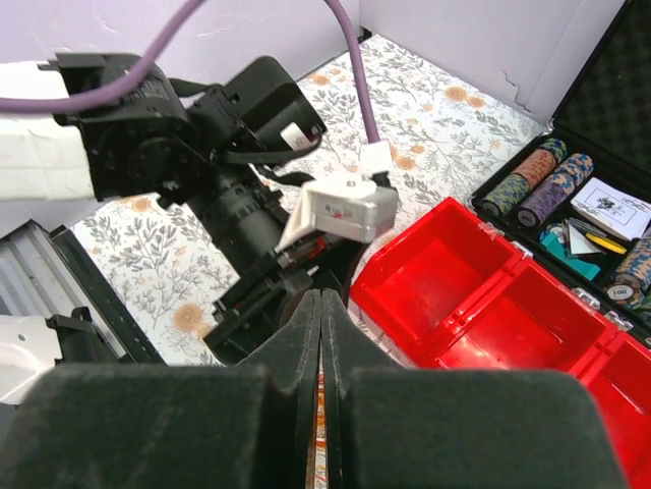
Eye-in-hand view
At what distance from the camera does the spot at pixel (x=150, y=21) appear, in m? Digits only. 0.564
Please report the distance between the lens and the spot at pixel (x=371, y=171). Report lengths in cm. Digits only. 24.7
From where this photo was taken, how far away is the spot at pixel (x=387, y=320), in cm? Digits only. 48.3
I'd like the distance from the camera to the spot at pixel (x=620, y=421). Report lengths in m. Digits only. 0.448
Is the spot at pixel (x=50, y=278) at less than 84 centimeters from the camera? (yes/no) Yes
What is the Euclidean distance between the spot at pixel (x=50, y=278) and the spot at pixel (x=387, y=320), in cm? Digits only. 48.9
